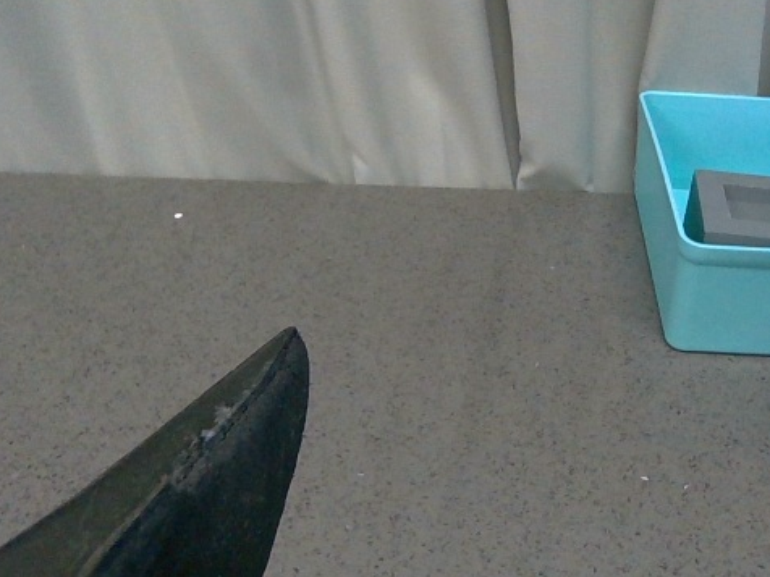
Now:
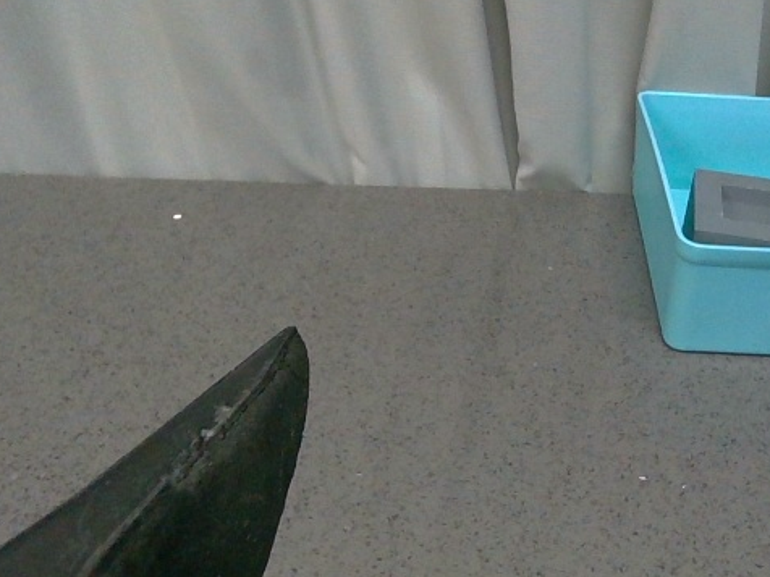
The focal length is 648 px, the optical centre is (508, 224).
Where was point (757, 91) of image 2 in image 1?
[759, 91]
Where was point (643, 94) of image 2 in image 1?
[644, 94]
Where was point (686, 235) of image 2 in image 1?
[688, 234]
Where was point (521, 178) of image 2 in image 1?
[523, 178]
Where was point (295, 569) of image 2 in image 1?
[297, 569]
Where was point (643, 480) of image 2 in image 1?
[645, 481]
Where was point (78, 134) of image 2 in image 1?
[79, 133]
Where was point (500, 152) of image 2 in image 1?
[502, 151]
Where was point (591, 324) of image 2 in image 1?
[592, 323]
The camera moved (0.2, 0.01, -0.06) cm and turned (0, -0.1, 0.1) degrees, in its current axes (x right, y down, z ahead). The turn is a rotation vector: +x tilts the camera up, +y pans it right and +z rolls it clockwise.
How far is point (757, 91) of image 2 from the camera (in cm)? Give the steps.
Same point in image 1: (759, 91)
Lens distortion: small
With the camera's turn undone = (759, 91) rotated by (0, 0.1, -0.1) degrees = (760, 90)
Parallax in x = 760 - 757 = 3 px, too small to triangulate
Estimated depth: about 61.4 cm
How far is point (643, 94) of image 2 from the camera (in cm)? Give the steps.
Same point in image 1: (644, 94)
Lens distortion: small
With the camera's turn undone = (644, 94) rotated by (0, 0.1, -0.1) degrees = (645, 94)
Parallax in x = 645 - 643 = 2 px, too small to triangulate
Estimated depth: about 58.8 cm
